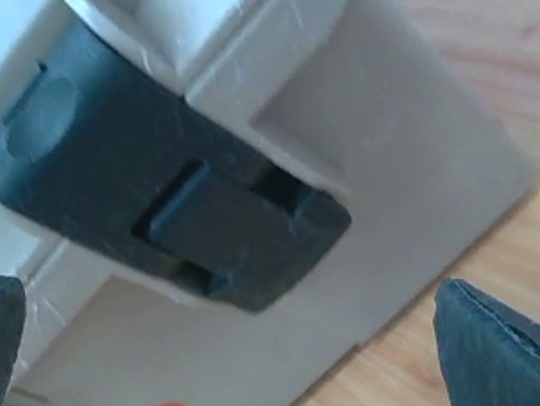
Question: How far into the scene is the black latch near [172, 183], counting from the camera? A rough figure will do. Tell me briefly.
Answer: 0.19 m from the camera.

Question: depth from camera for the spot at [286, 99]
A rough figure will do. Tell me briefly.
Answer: Approximately 0.21 m.

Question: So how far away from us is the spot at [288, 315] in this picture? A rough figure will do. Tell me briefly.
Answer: Close to 0.28 m.

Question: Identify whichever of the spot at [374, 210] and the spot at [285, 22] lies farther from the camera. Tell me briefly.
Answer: Probably the spot at [374, 210].

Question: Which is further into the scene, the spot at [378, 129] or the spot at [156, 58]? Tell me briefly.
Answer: Farther: the spot at [378, 129]

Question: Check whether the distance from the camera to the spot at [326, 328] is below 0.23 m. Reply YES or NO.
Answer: NO.

